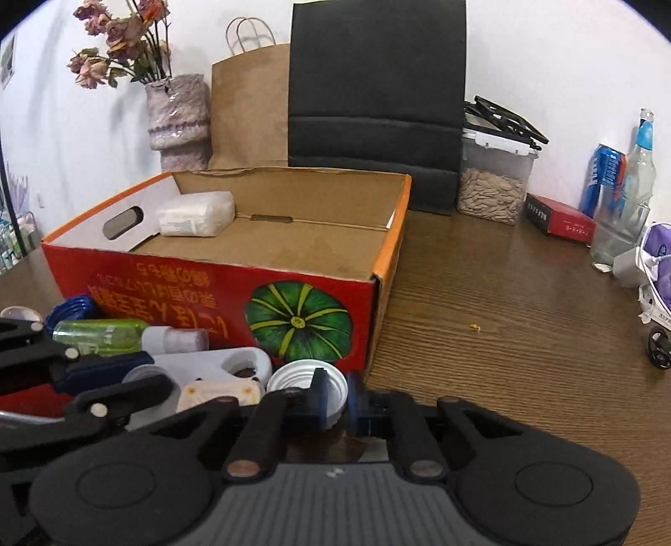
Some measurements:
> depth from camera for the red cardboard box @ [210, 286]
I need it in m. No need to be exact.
About 0.16 metres from the camera.
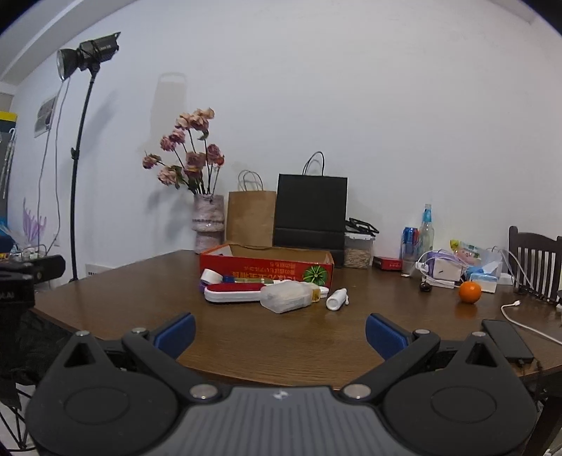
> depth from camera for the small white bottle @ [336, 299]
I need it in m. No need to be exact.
About 0.50 metres from the camera.
